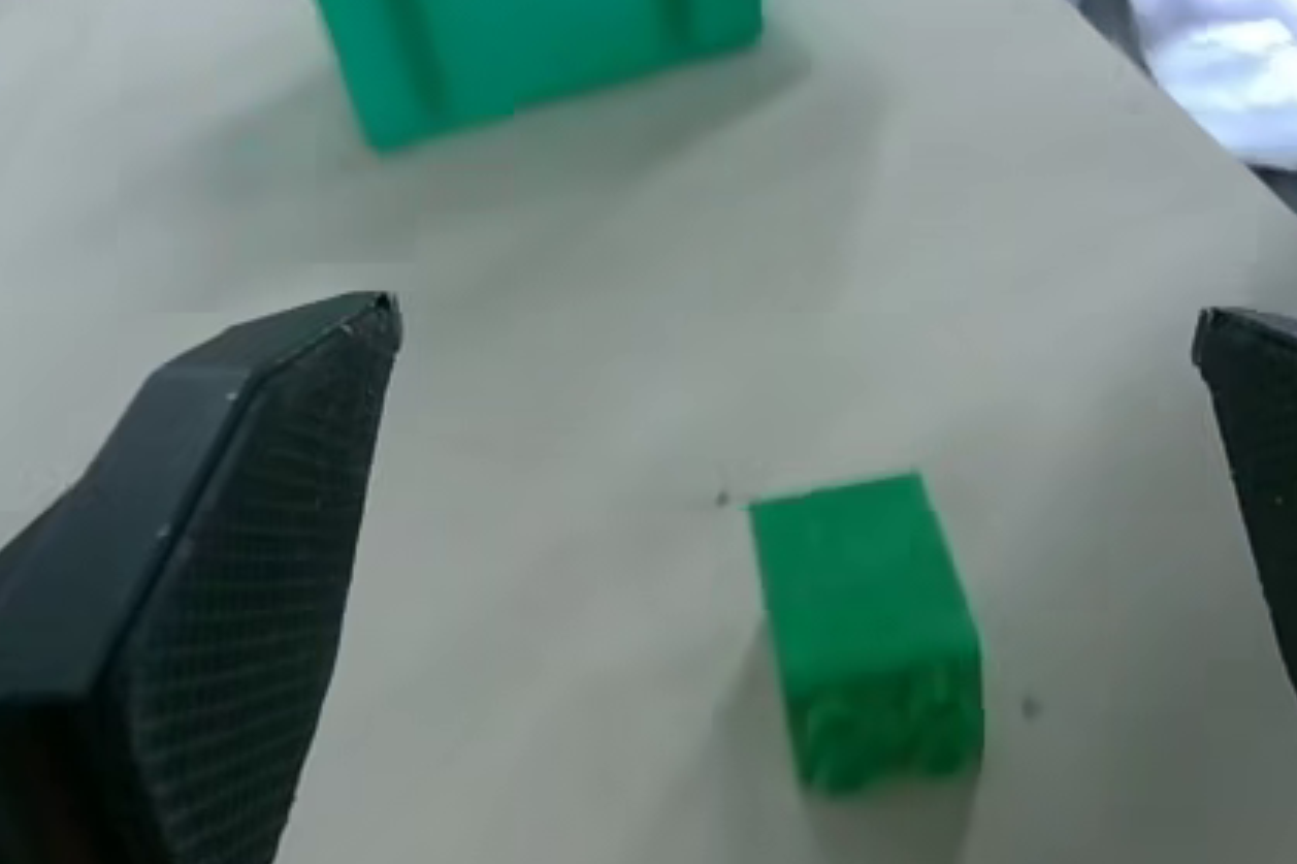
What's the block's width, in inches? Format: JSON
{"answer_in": 1.3}

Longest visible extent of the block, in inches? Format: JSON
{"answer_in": 2.0}

